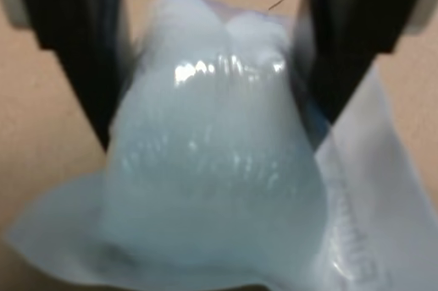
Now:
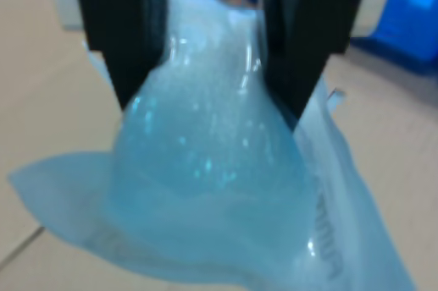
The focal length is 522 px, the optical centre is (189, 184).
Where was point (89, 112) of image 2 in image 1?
out of view
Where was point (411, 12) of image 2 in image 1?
out of view
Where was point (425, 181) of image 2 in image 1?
out of view
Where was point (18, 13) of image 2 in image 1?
out of view
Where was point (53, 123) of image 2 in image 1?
out of view
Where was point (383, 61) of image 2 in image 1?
out of view
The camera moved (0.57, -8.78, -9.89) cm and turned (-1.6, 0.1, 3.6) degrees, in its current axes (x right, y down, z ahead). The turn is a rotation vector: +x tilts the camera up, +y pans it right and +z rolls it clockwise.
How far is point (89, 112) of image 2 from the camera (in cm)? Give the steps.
Same point in image 1: out of view, so can't triangulate
Depth ~ 32.2 cm
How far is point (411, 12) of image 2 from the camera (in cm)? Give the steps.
Same point in image 1: out of view, so can't triangulate
Depth ~ 34.1 cm
